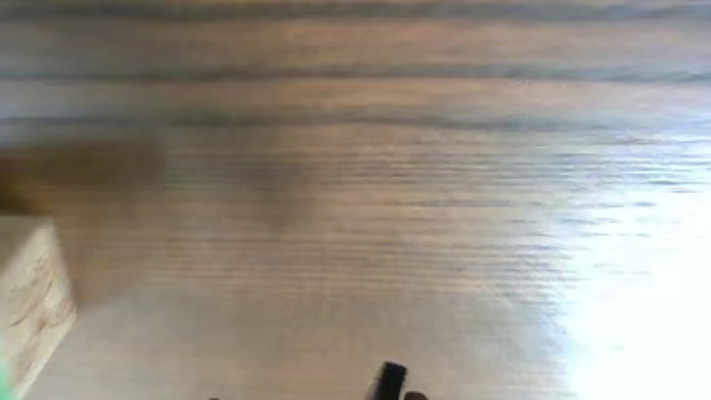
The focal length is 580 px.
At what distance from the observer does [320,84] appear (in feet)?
0.36

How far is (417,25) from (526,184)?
38 millimetres

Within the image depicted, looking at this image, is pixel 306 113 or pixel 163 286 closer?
pixel 306 113

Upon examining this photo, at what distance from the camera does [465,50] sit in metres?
0.11

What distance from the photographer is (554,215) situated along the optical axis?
12.2 centimetres

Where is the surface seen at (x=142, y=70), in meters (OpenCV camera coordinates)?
(-0.042, -0.025, 0.110)

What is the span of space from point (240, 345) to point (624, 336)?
88mm

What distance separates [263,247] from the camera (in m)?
0.13

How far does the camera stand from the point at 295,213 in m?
0.12

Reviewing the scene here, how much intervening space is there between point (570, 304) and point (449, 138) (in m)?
0.05

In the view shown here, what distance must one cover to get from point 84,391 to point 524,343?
0.12 metres

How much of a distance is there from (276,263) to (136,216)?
0.03 meters

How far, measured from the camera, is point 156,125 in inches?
4.53

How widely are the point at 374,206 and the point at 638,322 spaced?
0.210 feet

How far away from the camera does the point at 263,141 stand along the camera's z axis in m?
0.12

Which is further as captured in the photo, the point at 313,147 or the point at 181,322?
the point at 181,322

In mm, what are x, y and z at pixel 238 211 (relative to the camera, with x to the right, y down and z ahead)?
(-26, 3, 124)

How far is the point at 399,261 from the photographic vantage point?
0.13m

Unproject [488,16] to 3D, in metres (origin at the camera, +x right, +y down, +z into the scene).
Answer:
(0.022, -0.031, 0.105)

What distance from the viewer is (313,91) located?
111 millimetres
